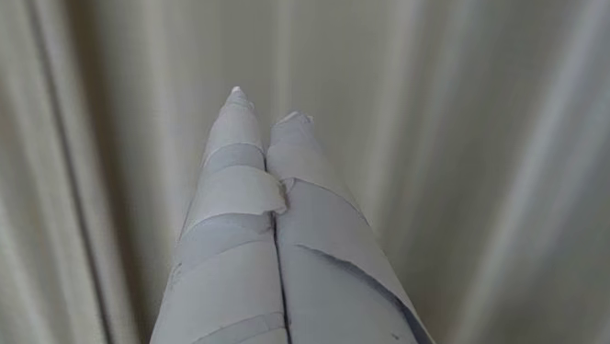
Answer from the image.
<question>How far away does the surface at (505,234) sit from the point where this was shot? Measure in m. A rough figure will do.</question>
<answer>It's about 0.66 meters away.</answer>
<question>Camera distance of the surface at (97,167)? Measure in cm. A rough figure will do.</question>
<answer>Its depth is about 61 centimeters.</answer>
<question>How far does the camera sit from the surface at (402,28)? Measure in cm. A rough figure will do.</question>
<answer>Depth: 55 centimeters.</answer>
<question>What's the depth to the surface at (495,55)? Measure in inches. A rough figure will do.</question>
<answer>About 24 inches.</answer>
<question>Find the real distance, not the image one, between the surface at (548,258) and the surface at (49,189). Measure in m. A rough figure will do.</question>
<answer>Close to 0.60 meters.</answer>
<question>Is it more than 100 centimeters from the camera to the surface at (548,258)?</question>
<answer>Nope</answer>
